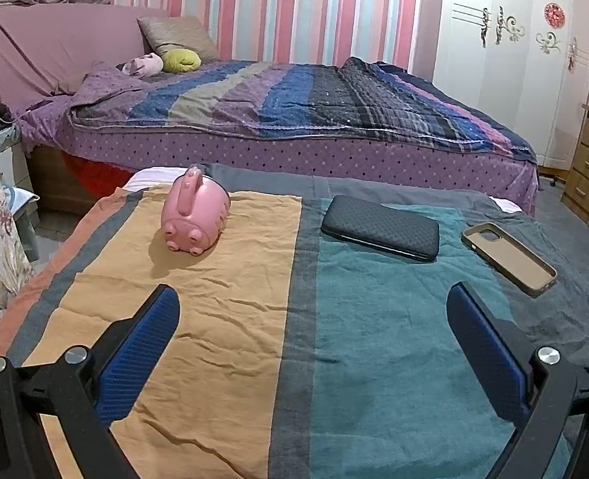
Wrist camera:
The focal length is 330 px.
### So is the spot at pixel <328, 249> further from the camera than 60 centimetres, would you say? Write 1 for yes and 0 for no.
0

### Along the viewing direction, how far away is the spot at pixel <364, 401>? Answer in a sentence.
The spot at pixel <364, 401> lies at roughly 22.8 centimetres from the camera.

### I need to know if the spot at pixel <339, 54> is closer than 200 centimetres to the camera. Write 1 for yes and 0 for no.
0

### please estimate depth for the spot at pixel <323, 144>
Answer in a sentence.
The spot at pixel <323, 144> lies at roughly 90.0 centimetres from the camera.

### ok so the spot at pixel <308, 203> and the spot at pixel <361, 29>, which one is further away from the camera in this shot
Answer in a sentence.
Of the spot at pixel <308, 203> and the spot at pixel <361, 29>, the one with the larger depth is the spot at pixel <361, 29>.

### distance from camera to the spot at pixel <260, 85>? Answer in a sentence.
The camera sees the spot at pixel <260, 85> at a depth of 121.5 centimetres.

